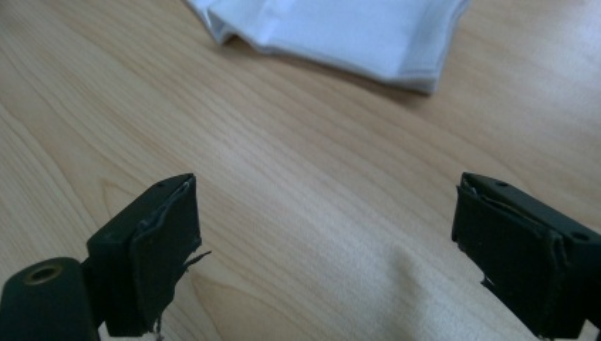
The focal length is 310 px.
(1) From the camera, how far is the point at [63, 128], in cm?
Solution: 17.6 cm or so.
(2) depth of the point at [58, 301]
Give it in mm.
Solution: Depth: 52 mm.
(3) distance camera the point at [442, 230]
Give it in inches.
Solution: 5.4 in from the camera.
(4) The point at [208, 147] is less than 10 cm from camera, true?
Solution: no
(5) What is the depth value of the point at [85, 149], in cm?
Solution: Around 16.8 cm.
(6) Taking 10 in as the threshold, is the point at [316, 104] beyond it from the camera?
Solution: no
